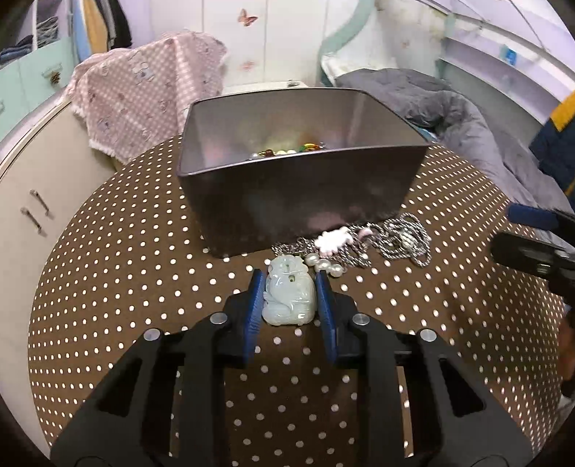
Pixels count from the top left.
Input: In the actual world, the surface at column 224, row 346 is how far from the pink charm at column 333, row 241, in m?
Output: Approx. 0.094 m
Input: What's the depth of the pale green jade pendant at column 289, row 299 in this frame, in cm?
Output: Approx. 11.6 cm
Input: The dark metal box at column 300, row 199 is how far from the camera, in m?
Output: Approx. 0.115 m
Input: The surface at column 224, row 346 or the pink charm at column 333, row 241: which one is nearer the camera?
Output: The surface at column 224, row 346
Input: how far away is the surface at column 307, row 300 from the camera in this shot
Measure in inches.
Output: Approx. 4.5 in
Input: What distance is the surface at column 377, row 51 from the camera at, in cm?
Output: Approx. 117.0 cm
